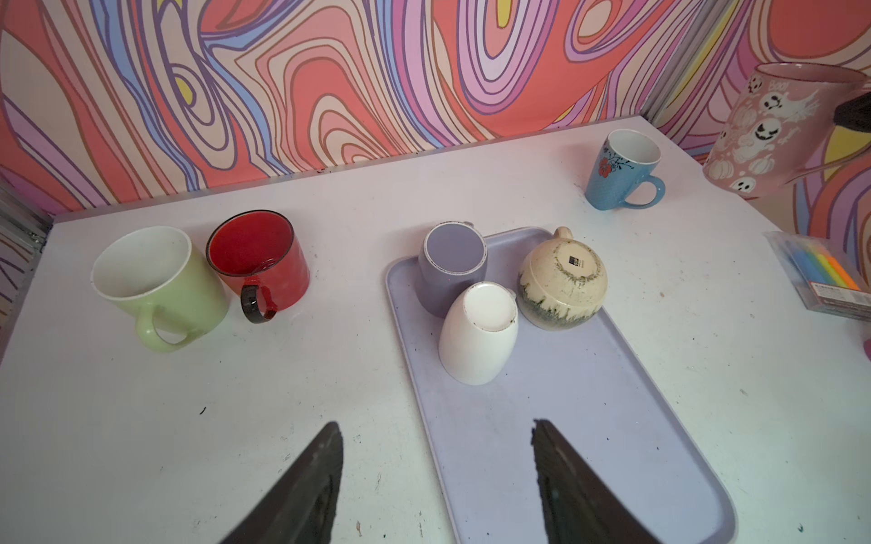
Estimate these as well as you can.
The distance separating the white mug at pixel (x=479, y=339) and the speckled cream mug at pixel (x=563, y=282) is roughly 12.1 cm.
The estimate for the length of the white mug at pixel (x=479, y=339) is 11.6 cm.
The white mug at pixel (x=479, y=339) measures 7.3 cm across.
Of the speckled cream mug at pixel (x=563, y=282) and the white mug at pixel (x=479, y=339), the camera is closer to the white mug.
The camera is separated from the lilac mug at pixel (x=452, y=264) by 33.7 cm.
